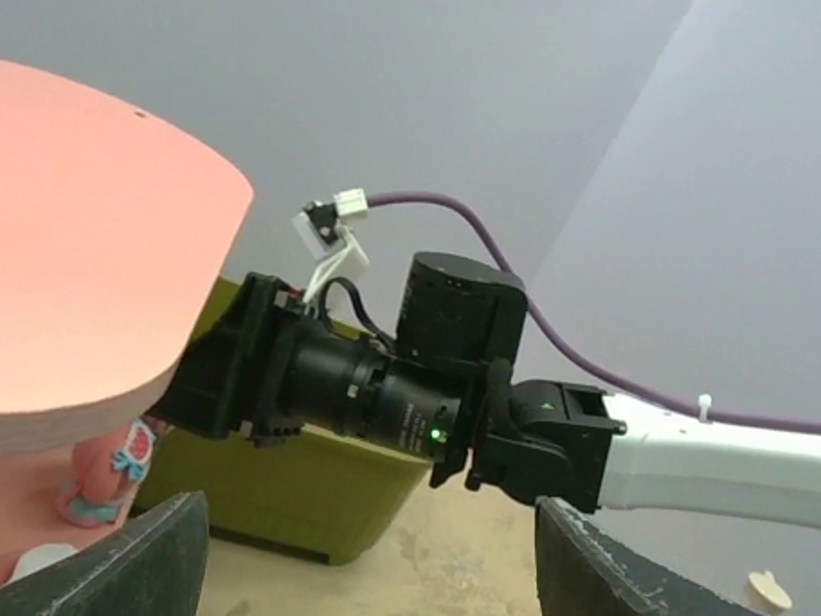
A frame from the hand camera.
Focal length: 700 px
I need to line up with the pink board at (26, 233). How far sideways? left by 13.1 centimetres
Determine the left-right offset of the pink figurine at (114, 462) from the fingertips. left by 13.9 centimetres
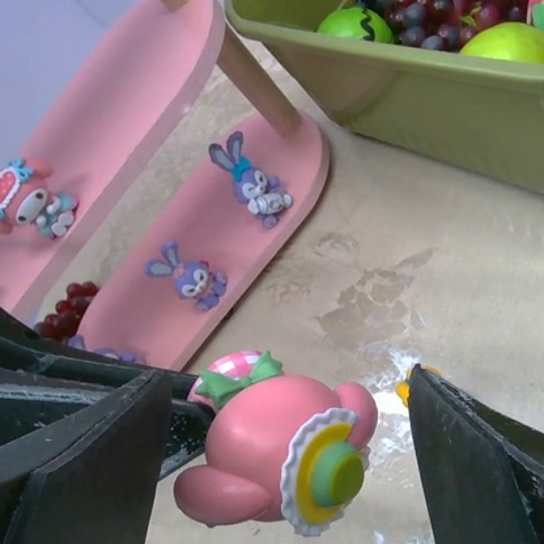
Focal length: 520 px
I need to line up with the pink board at (145, 73). How far sideways? left by 11.2 centimetres
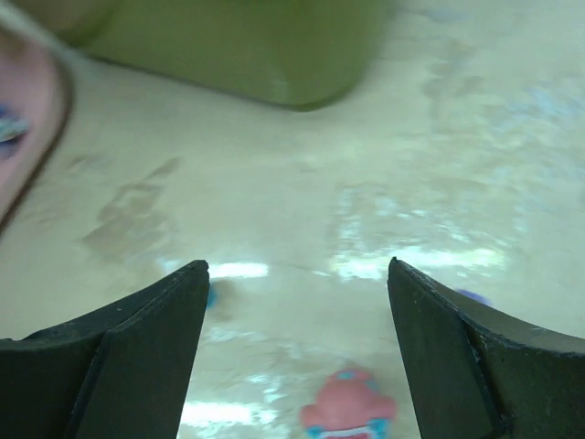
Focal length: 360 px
I need to line up with the red toy at (350, 409). How far sideways? right by 3.1 centimetres
